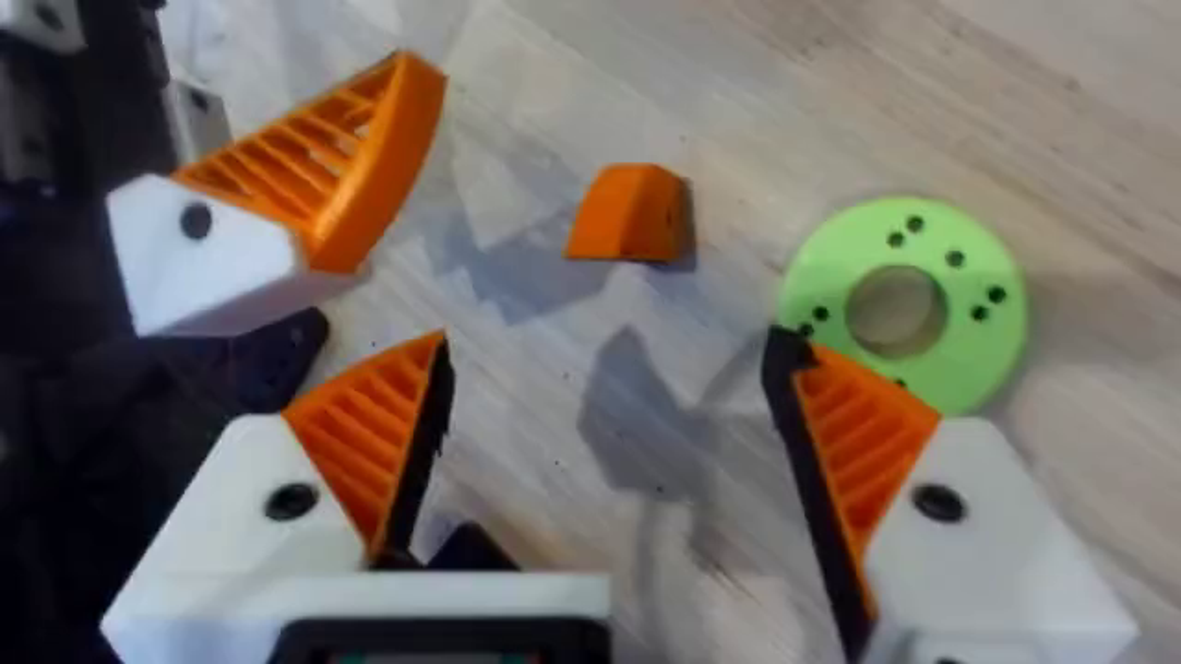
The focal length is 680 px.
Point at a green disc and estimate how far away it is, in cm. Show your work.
Location: (892, 233)
Opposite edges: (813, 235), (1021, 349)
Size in pixels = √((1021 − 813)² + (349 − 235)²) = 237 px
Actual size ≈ 8.5 cm
Distance = focal length × actual size / size in pixels = 680 × 8.5 / 237 = 24.4 cm
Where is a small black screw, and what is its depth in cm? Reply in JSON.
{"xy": [936, 498], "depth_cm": 10.6}
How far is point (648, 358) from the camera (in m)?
0.314
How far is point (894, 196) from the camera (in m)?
0.274
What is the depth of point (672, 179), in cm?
28.0
